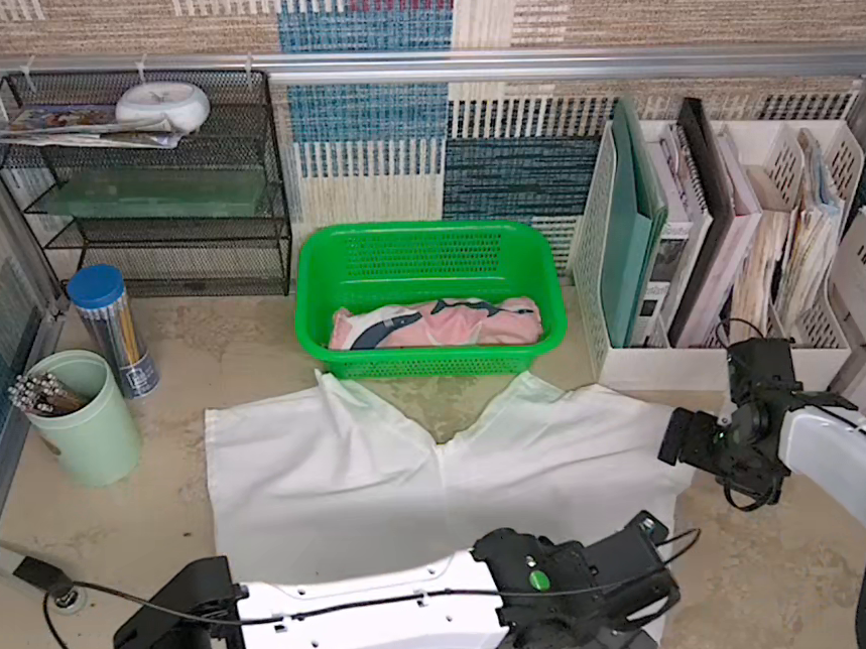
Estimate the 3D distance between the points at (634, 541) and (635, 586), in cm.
3.3
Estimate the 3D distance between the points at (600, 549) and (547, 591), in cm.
7.2
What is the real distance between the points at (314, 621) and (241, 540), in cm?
48.9
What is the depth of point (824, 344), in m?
1.086
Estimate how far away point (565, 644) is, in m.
0.560
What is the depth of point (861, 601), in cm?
52.8
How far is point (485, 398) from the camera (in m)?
1.086
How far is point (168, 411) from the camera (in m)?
1.075
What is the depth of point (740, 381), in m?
0.793
